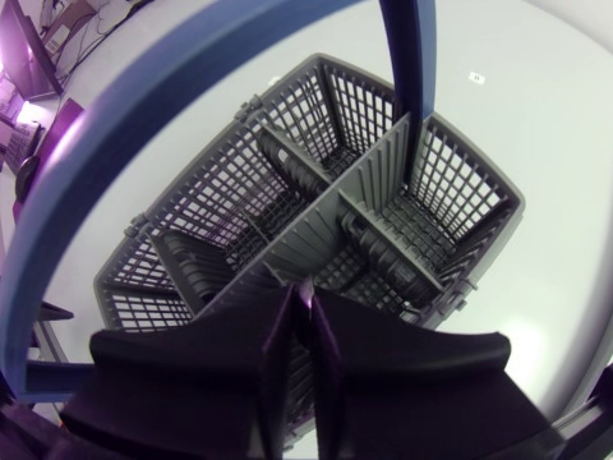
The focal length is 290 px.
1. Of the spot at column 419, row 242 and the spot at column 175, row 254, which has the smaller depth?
the spot at column 175, row 254
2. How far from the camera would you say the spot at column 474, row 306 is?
20.3cm
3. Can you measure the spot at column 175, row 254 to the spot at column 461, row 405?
18.0cm
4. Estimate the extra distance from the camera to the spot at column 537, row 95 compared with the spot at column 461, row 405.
19.0cm
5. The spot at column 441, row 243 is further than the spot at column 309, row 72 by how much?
4.1cm
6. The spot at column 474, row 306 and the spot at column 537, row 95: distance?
24.8cm
